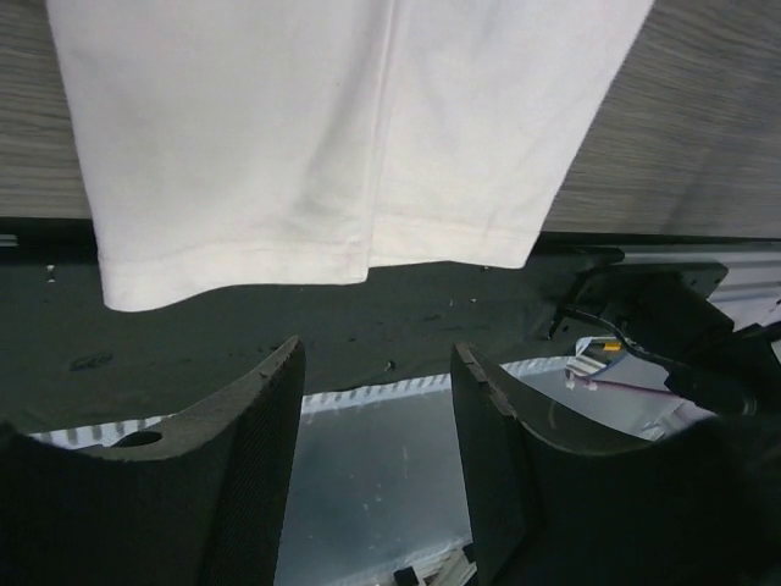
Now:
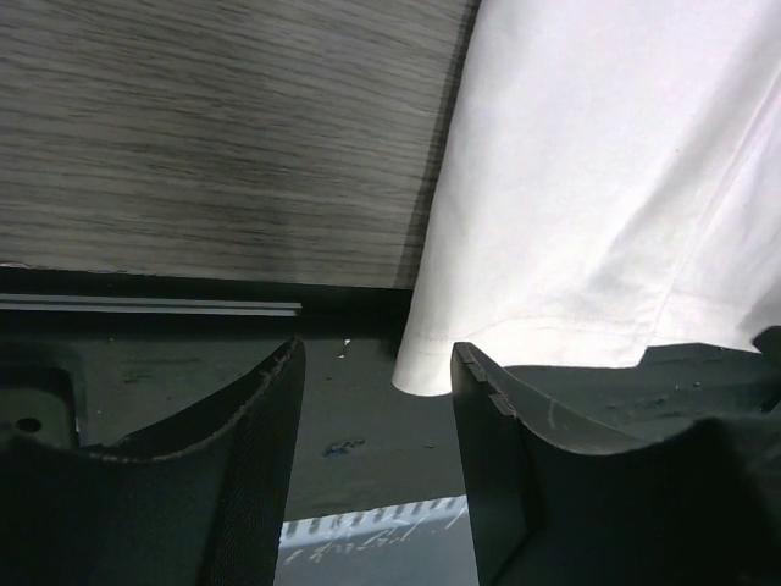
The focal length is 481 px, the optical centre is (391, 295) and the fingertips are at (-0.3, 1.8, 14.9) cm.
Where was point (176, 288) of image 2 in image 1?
out of view
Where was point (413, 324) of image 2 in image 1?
[101, 249]
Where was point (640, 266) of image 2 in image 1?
[334, 191]
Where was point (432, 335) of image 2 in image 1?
[120, 258]
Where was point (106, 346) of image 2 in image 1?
out of view
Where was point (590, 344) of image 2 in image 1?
[309, 264]
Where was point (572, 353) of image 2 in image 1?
[296, 272]
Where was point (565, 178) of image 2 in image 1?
[218, 112]
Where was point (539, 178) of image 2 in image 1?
[188, 113]
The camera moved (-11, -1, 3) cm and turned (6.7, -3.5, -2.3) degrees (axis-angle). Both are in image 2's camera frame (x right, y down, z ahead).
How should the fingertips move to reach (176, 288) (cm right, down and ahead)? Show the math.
Same point in image 1: out of view, so can't triangulate
Depth ≈ 14.0 cm
Right of the camera = (x - centre x) * depth / focal length = (176 - 391) * 14.0 / 481 = -6.3 cm
Down from the camera = (y - centre y) * depth / focal length = (288 - 295) * 14.0 / 481 = -0.2 cm
From the fingertips = (right, down, depth) - fingertips = (-6.3, -0.2, 14.0) - (-0.3, 1.8, 14.9) = (-6.0, -2.0, -0.9) cm
If I closed now, would that point be between the fingertips? no
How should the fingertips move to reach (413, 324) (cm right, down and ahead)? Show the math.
Same point in image 1: (101, 249)
Lens distortion: small
Corrected for the turn = (101, 249) rotated by (-6.7, 3.5, 2.3) degrees = (142, 295)
Disparity in x = 142 - 413 = -271 px
Pixels from centre = 142 - 391 = -249 px
Depth = (focal length * move right - pixels from centre * move ahead) / disparity = (481 * (-11) - (-249) * 3) / (-271) = (-5291 - (-747)) / (-271) = -4544 / (-271) = 16.8 cm
Right of the camera = (x - centre x) * depth / focal length = (413 - 391) * 16.8 / 481 = 0.8 cm
Down from the camera = (y - centre y) * depth / focal length = (324 - 295) * 16.8 / 481 = 1.0 cm
From the fingertips = (right, down, depth) - fingertips = (0.8, 1.0, 16.8) - (-0.3, 1.8, 14.9) = (1.1, -0.8, 1.9) cm
If I closed now, would that point be between the fingertips? no
